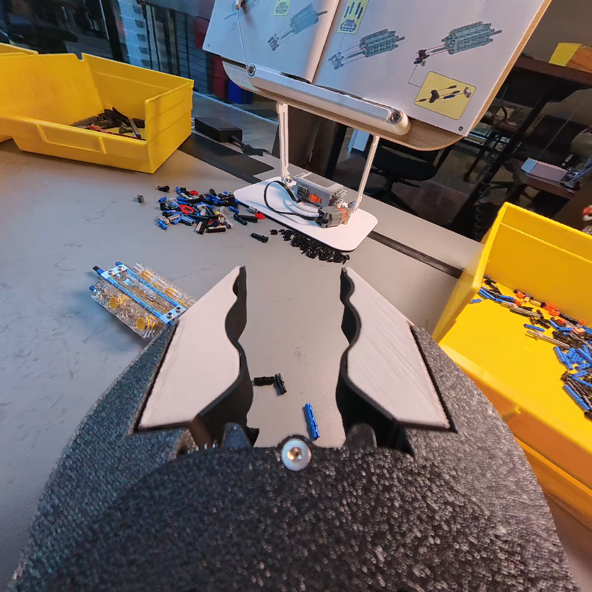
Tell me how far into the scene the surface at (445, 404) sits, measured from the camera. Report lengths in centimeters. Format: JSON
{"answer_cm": 6.6}
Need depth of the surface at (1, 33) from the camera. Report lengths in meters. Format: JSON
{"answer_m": 2.034}
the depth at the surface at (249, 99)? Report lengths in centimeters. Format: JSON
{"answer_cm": 446.8}
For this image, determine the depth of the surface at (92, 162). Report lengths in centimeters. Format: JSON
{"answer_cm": 38.8}
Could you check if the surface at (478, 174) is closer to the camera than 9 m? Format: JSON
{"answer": true}
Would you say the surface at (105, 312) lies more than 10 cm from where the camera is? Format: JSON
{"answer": true}
